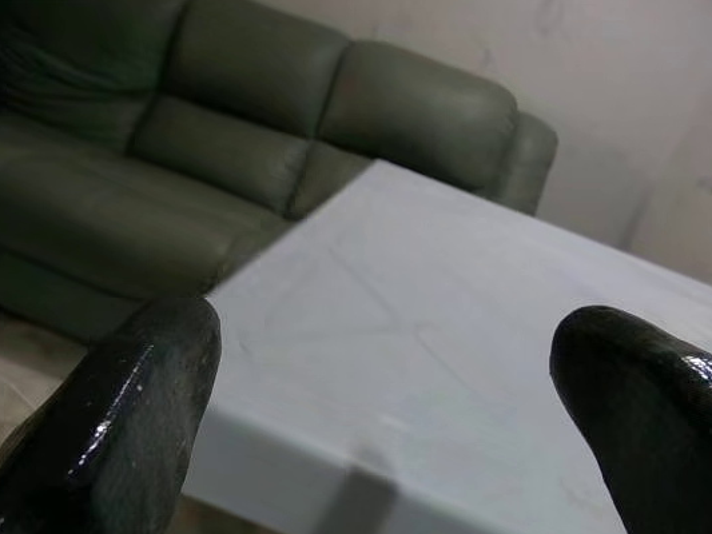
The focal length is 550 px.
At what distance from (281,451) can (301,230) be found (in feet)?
0.819

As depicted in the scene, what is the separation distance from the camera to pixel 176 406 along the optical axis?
0.077 meters

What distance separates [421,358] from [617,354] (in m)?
0.212

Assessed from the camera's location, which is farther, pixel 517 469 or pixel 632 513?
pixel 517 469

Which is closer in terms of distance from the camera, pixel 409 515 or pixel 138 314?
pixel 138 314

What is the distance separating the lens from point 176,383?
7.6cm

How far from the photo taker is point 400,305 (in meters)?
0.352

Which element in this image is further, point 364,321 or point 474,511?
point 364,321

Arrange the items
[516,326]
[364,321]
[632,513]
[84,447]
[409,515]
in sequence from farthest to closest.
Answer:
1. [516,326]
2. [364,321]
3. [409,515]
4. [632,513]
5. [84,447]

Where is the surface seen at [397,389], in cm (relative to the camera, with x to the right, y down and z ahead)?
(1.9, 5.8, 25.2)

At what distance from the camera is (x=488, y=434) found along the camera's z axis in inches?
9.63

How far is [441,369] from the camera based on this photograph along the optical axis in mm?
288

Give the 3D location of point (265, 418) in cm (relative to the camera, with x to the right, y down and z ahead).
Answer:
(-3.3, 5.6, 19.6)

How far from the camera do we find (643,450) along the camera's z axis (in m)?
0.075

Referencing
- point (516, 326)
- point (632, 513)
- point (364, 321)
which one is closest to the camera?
point (632, 513)

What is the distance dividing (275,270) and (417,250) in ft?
0.634

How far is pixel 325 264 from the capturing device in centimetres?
36.9

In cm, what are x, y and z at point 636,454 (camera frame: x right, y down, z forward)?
(4.1, 2.7, 7.7)

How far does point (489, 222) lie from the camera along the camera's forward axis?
2.415ft

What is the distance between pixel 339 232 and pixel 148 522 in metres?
0.385

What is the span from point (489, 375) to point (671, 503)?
237 mm

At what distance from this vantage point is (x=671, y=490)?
70mm

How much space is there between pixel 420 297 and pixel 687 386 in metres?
0.310
